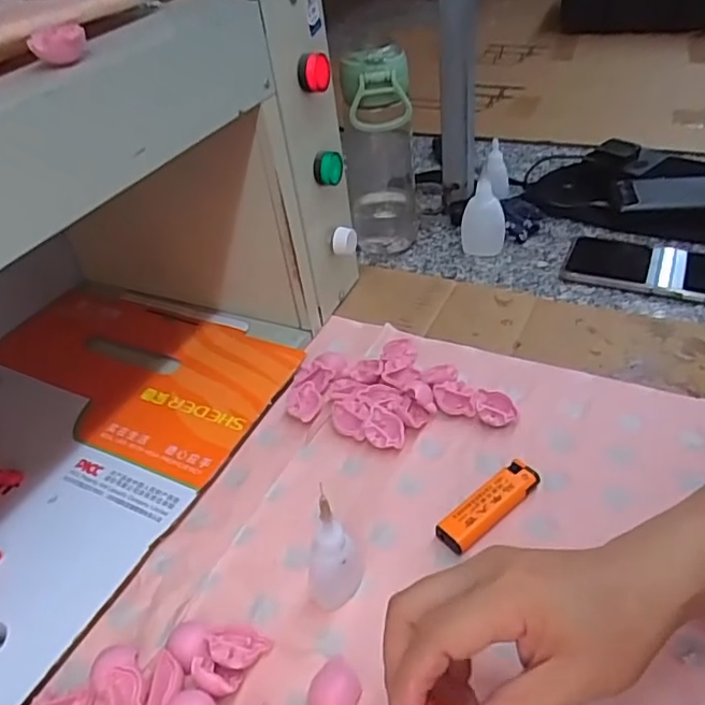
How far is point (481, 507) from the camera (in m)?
0.41
